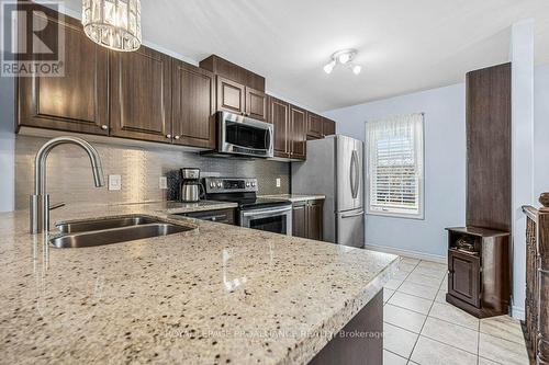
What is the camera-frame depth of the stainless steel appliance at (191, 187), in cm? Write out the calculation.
Opposite edges: (190, 167), (190, 202)
Actual size across the line of sight: about 33.7 cm
Size in pixels = 202 - 167 = 35 px
Focal length: about 250 px
Depth = focal length * actual size / size in pixels = 250 * 33.7 / 35 = 240.7 cm
